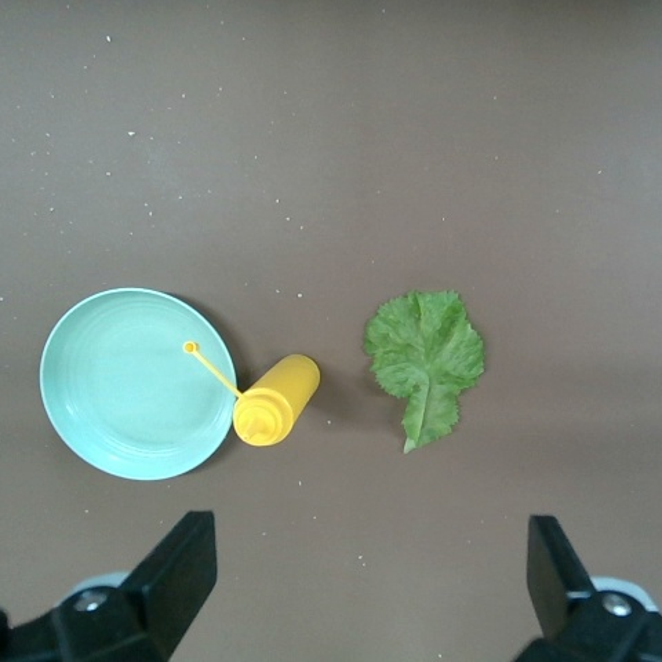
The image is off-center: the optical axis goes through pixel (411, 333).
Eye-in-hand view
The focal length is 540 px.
**Find the displacement vector from the gripper fingertips to the leaf, in meters, with components along the camera axes, x right, y down, z forward.**
(0.025, -0.045, 0.376)

**To reach the yellow squeeze bottle, what x, y, z offset in meters should be added to the fingertip position? Axes are the camera's: x right, y down, z forward.**
(-0.096, -0.004, 0.244)

